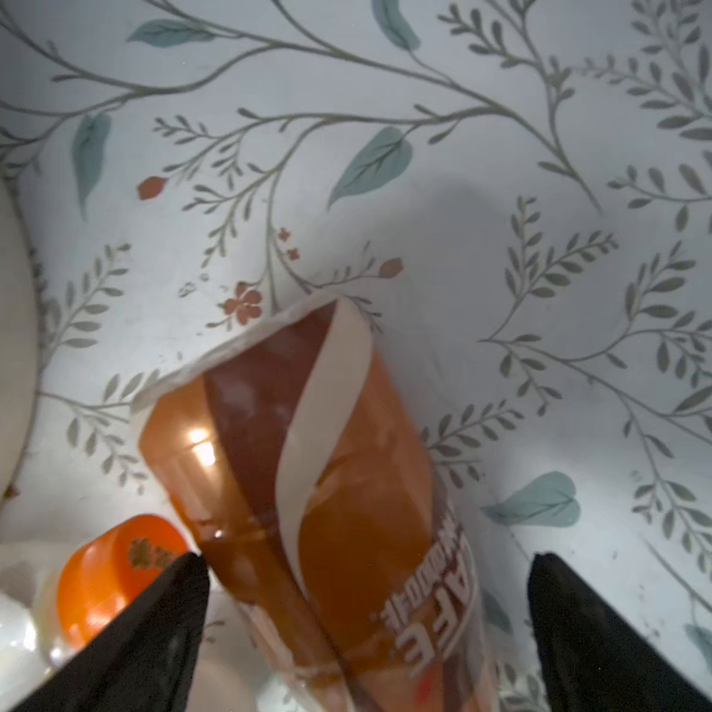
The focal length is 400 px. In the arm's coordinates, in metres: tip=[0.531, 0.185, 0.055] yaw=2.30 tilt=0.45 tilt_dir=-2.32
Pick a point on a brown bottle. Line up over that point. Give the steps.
Brown bottle: at (313, 493)
Spot straight below the gripper: (365, 576)
Error right in the image ~ -0.008 m
Error up in the image ~ 0.026 m
Image right, in the arm's axes = (cos(yaw), sin(yaw)) = (cos(2.30), sin(2.30)) = (-0.666, 0.746)
Image up, in the arm's axes = (-sin(yaw), cos(yaw)) = (-0.746, -0.666)
Move = error right * image right + error up * image up = -0.008 * (-0.666, 0.746) + 0.026 * (-0.746, -0.666) = (-0.014, -0.023) m
Target = tip + move = (0.531, 0.185) + (-0.014, -0.023) = (0.517, 0.162) m
Length of the move = sqrt((-0.014)**2 + (-0.023)**2) = 0.027 m
Lined up to begin with (within 0.02 m)? 0.027 >= 0.02, so no
